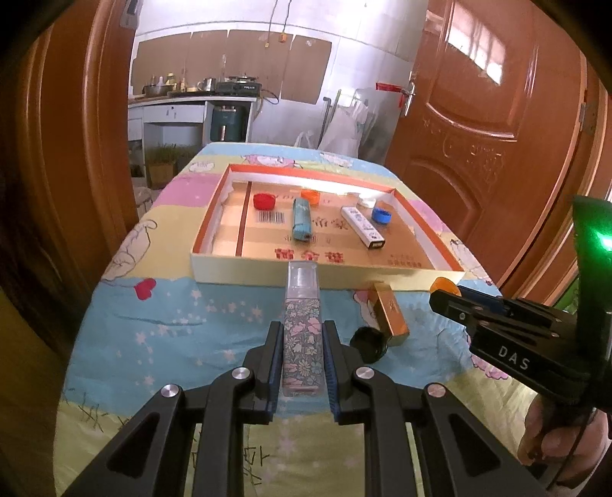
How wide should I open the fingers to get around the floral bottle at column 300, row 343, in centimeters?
1.9 cm
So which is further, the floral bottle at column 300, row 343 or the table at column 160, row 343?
the table
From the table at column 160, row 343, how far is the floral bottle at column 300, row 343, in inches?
4.4 in
